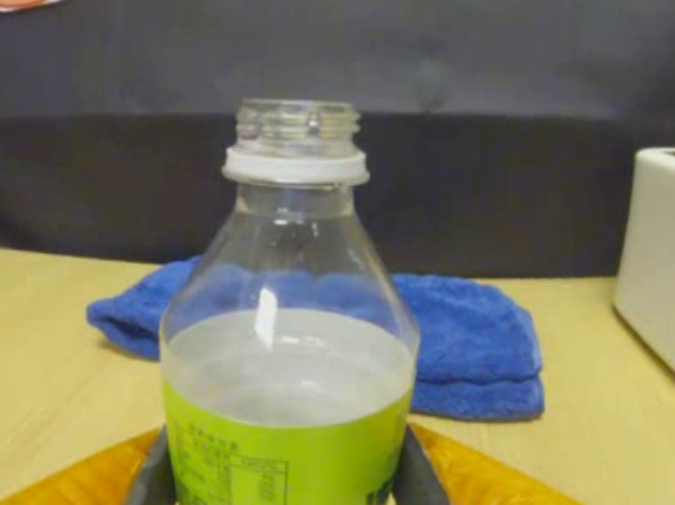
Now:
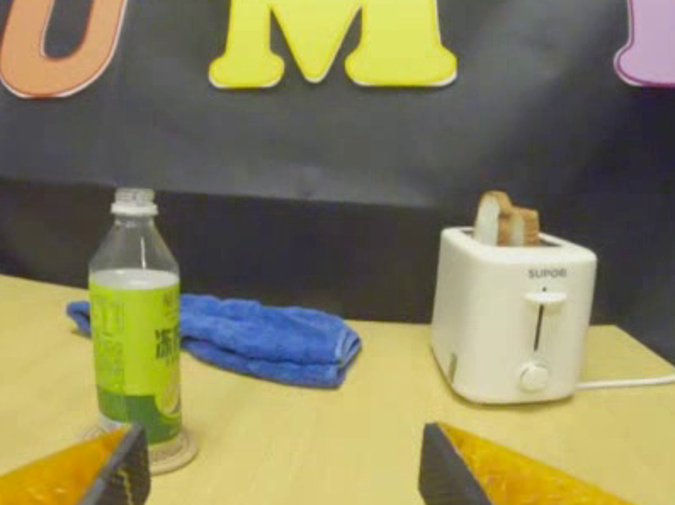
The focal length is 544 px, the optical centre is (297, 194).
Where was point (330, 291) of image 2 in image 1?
[465, 244]
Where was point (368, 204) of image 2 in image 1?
[521, 119]
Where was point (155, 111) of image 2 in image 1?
[187, 5]
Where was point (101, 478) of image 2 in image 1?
on the gripper
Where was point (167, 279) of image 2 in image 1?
[391, 356]
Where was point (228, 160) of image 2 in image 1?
[306, 64]
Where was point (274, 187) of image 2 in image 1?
[380, 99]
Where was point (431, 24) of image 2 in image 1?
out of view
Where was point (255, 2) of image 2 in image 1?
out of view
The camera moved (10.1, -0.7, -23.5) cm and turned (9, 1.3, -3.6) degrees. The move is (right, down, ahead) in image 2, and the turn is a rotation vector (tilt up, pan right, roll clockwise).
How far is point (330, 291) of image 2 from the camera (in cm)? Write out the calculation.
In image 1: (465, 244)
Lens distortion: too large to triangulate
Depth by eye ≈ 73.6 cm
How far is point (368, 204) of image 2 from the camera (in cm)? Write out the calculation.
In image 1: (521, 119)
Lens distortion: too large to triangulate
Depth by eye ≈ 69.8 cm
